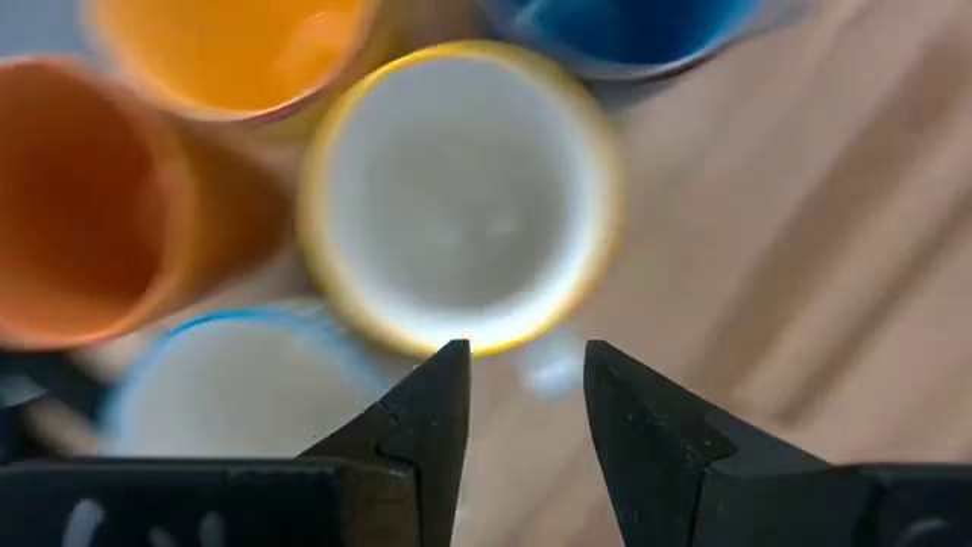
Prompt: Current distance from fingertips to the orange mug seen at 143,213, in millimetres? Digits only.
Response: 217

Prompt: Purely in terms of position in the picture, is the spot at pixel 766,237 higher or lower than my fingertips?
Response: higher

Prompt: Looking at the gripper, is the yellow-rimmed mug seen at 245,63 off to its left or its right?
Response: left

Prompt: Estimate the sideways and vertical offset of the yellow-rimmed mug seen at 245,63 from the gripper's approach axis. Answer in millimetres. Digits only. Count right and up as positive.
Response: [-115, 70]

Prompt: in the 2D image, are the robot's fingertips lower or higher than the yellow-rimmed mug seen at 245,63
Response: lower

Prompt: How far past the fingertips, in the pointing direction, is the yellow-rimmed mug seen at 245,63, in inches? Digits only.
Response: 5.1

